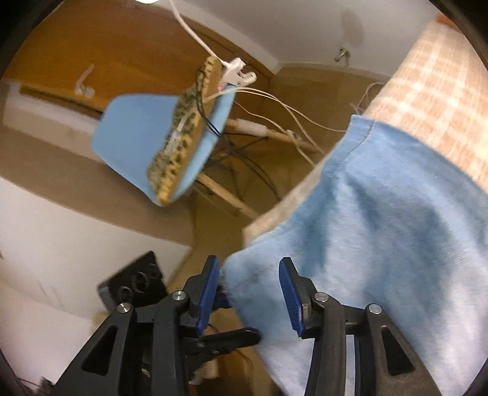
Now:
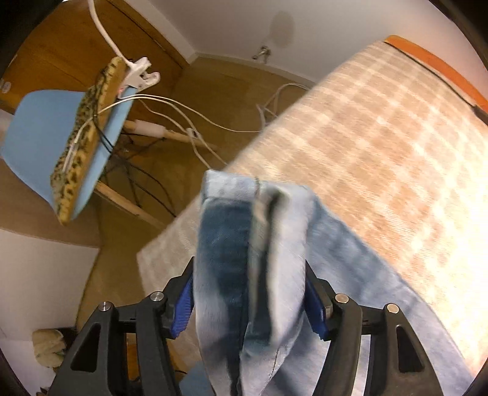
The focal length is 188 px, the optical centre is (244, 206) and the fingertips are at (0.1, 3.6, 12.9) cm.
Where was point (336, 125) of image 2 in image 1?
[428, 90]
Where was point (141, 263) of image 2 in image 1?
[248, 238]
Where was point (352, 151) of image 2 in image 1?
[447, 109]
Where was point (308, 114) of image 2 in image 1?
[404, 84]
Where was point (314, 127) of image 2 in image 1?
[412, 93]
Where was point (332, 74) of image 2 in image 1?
[411, 52]
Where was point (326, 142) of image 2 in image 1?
[425, 104]
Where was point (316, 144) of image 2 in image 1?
[417, 106]
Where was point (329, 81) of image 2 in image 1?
[410, 58]
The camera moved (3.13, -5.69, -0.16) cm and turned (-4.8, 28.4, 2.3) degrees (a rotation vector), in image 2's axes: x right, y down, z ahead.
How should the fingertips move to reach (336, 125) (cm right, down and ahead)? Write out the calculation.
In image 1: (428, 90)
Lens distortion: too large to triangulate
Depth by eye ≈ 16.1 cm
Right of the camera ≈ 9.3 cm
Down from the camera ≈ -8.1 cm
From the fingertips = (right, down, depth) - fingertips = (9.3, -8.1, 16.1) - (0.1, 3.6, 12.9) = (9.2, -11.7, 3.2) cm
Is that point where the fingertips would close? no
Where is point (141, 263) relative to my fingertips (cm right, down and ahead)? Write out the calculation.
In image 1: (248, 238)
Lens distortion: too large to triangulate
Depth by eye ≈ 24.0 cm
Right of the camera ≈ -15.4 cm
Down from the camera ≈ 8.5 cm
From the fingertips = (right, down, depth) - fingertips = (-15.4, 8.5, 24.0) - (0.1, 3.6, 12.9) = (-15.5, 4.9, 11.1) cm
Is that point where the fingertips would close? no
